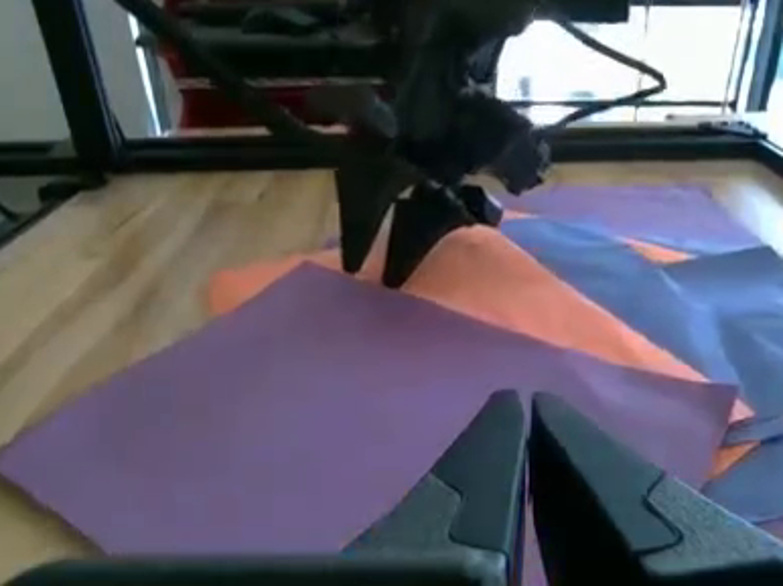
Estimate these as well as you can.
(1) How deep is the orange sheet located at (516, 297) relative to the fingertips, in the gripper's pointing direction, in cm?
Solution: 33.7
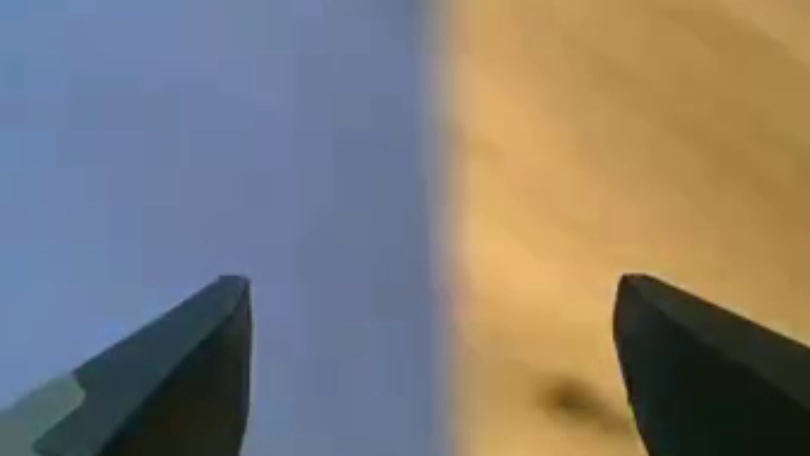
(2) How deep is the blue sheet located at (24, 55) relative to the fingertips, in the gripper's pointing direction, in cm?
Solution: 4.9
